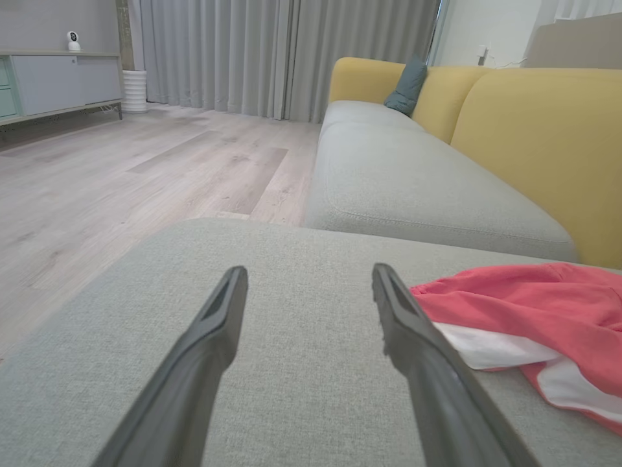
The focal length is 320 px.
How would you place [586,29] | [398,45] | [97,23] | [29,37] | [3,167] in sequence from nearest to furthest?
[586,29] → [3,167] → [29,37] → [97,23] → [398,45]

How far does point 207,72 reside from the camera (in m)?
3.48

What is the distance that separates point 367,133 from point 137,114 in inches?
104.17

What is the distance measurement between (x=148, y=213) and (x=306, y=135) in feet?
6.61

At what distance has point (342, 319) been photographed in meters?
0.29

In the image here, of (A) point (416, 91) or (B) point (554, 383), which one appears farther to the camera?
(A) point (416, 91)

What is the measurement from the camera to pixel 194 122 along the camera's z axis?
292.2 cm

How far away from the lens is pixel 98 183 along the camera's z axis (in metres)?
1.44

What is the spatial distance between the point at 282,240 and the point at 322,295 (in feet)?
0.43

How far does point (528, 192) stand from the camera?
895 millimetres

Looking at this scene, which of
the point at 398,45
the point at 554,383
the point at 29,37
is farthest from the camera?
the point at 398,45

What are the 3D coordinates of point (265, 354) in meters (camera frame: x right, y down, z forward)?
(-0.036, 0.096, 0.246)

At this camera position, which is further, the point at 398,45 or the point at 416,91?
the point at 398,45

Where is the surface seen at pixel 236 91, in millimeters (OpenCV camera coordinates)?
(-822, -1568, 3551)

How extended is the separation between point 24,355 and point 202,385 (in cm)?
27.9

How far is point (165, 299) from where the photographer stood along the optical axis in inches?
11.75

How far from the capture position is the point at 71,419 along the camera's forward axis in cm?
19.3

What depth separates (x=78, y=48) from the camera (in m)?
2.42

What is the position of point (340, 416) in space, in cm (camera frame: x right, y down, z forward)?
(2.0, 12.4, 20.8)

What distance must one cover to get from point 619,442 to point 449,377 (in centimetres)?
26.1

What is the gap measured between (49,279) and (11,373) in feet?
2.58

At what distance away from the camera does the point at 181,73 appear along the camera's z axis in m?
3.51

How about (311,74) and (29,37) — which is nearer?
(29,37)
